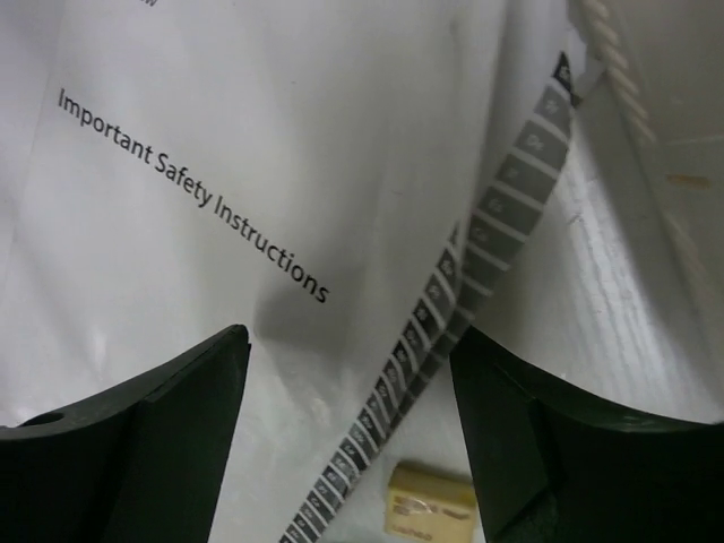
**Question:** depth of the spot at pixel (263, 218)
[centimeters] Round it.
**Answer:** 16 cm

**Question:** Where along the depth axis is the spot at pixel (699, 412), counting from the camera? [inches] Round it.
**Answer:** 5 in

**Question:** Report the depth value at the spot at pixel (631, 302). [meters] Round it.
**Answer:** 0.13 m

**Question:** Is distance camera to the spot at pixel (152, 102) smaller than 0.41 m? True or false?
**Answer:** true

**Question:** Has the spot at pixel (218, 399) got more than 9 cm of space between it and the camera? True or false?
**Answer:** true

